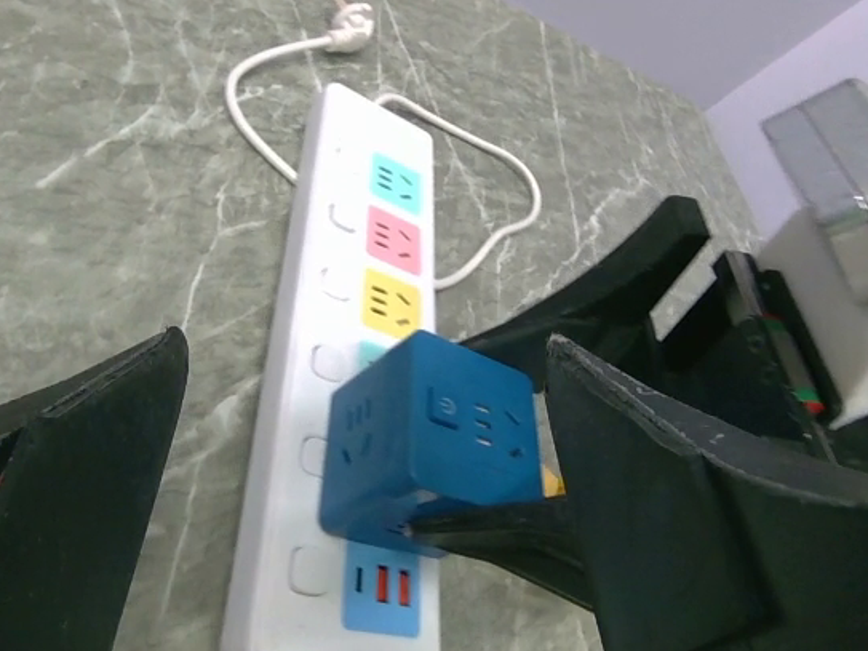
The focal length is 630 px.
[request] How far is the white power strip from where the fingertips are in cm?
[reply] 16.2cm
[request] How far is the blue cube plug from where the picture was taken in cm?
[reply] 21.1cm
[request] is the gripper right of the blue cube plug
[reply] no
